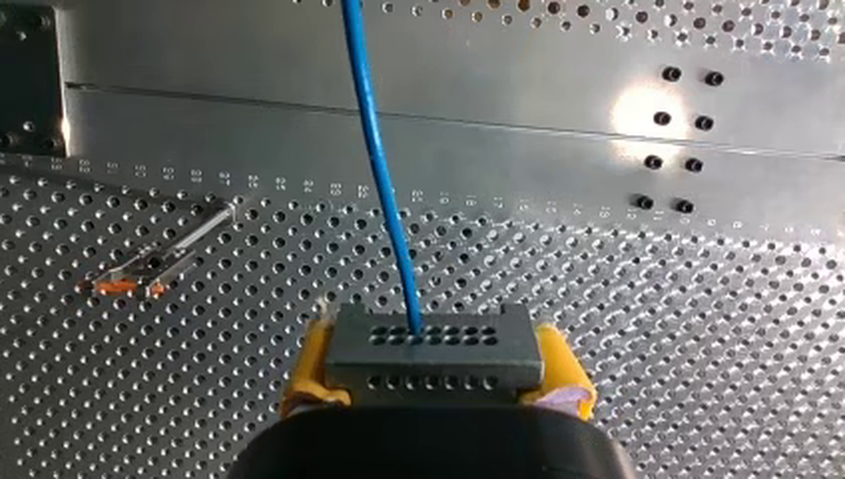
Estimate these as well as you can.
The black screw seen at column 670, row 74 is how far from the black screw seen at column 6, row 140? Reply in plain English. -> Straight-line distance, the black screw seen at column 6, row 140 to the black screw seen at column 670, row 74: 0.463 metres.
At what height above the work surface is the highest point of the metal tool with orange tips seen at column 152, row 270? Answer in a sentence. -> The top of the metal tool with orange tips seen at column 152, row 270 is 0.161 metres above the work surface.
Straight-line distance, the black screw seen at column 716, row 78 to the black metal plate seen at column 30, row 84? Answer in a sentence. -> The distance separating the black screw seen at column 716, row 78 and the black metal plate seen at column 30, row 84 is roughly 0.471 metres.
